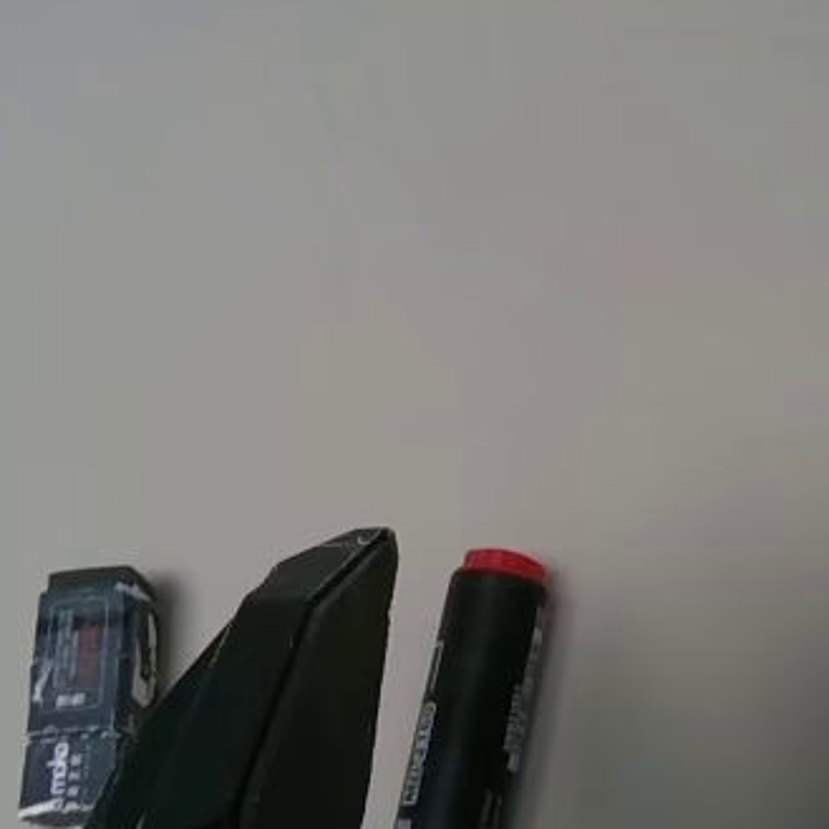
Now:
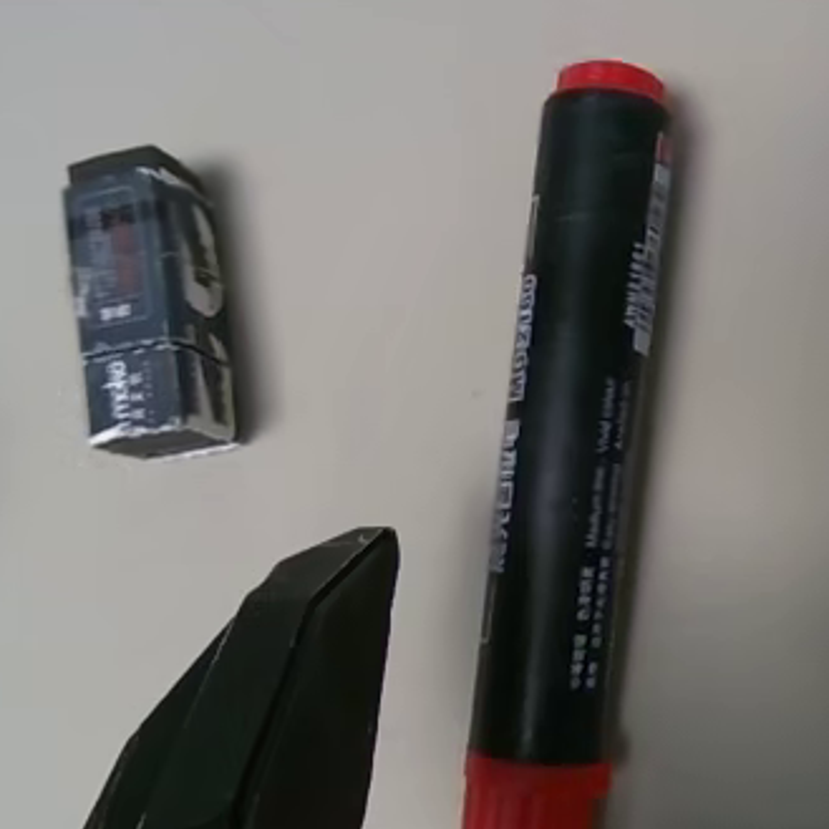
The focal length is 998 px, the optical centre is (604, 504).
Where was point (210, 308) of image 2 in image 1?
[145, 699]
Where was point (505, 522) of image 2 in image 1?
out of view
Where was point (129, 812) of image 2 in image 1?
on the gripper
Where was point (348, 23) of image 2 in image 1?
[302, 489]
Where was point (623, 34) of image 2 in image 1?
[514, 524]
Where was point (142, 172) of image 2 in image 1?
[118, 587]
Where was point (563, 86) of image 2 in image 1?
[469, 565]
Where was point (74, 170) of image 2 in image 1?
[55, 578]
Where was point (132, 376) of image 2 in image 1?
[73, 757]
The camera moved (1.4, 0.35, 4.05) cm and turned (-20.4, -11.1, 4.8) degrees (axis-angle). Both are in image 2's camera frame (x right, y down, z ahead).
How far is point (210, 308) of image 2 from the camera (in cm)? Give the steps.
Same point in image 1: (145, 699)
Lens distortion: small
Corrected for the turn = (145, 699) rotated by (20.4, 11.1, -4.8) degrees = (369, 365)
Disparity in x = 369 - 210 = 159 px
Pixels from centre = 369 - 604 = -235 px
Depth = (focal length * move right - pixels from centre * move ahead) / disparity = (998 * 1.4 - (-235) * 4.05) / 159 = (1397.2 - (-951.75)) / 159 = 2348.95 / 159 = 14.8 cm
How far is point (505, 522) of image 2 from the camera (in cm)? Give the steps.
Same point in image 1: out of view, so can't triangulate
Estimated depth ≈ 12.9 cm
